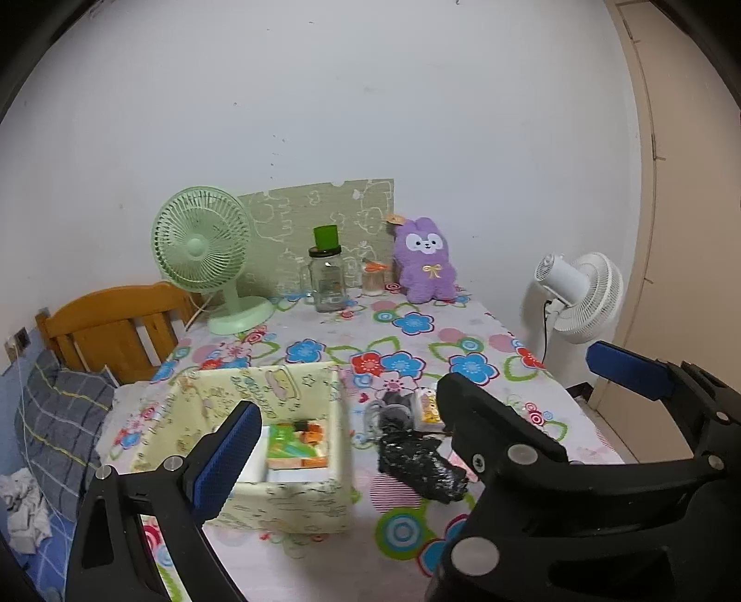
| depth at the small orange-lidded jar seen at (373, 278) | 68 centimeters. |
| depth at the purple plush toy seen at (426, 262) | 63 centimeters. |
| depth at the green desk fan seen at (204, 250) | 44 centimeters. |
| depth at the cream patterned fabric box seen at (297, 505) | 17 centimeters. |
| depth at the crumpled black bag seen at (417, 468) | 25 centimeters. |
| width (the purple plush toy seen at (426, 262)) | 14 centimeters. |
